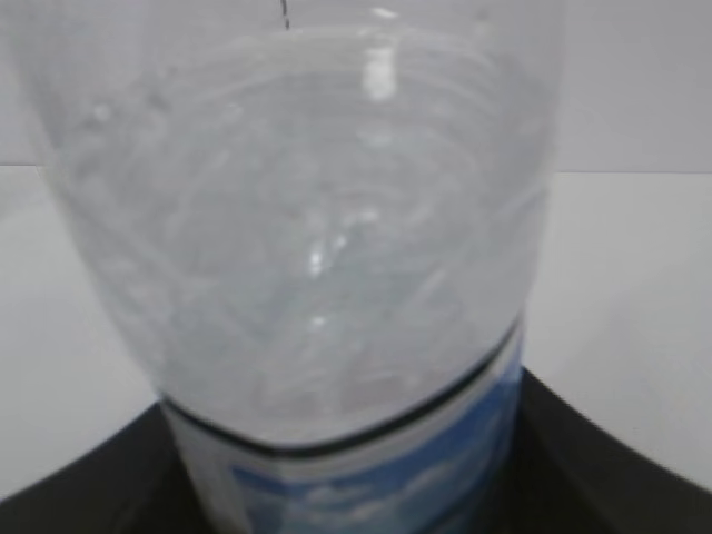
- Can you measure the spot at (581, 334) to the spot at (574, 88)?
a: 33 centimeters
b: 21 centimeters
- b
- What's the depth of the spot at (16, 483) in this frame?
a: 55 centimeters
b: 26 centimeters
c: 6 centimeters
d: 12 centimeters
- b
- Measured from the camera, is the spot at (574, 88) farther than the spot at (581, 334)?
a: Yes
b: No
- a
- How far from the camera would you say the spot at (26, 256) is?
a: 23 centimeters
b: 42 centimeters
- b
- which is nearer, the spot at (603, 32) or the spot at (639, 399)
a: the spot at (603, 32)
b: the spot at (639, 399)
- b
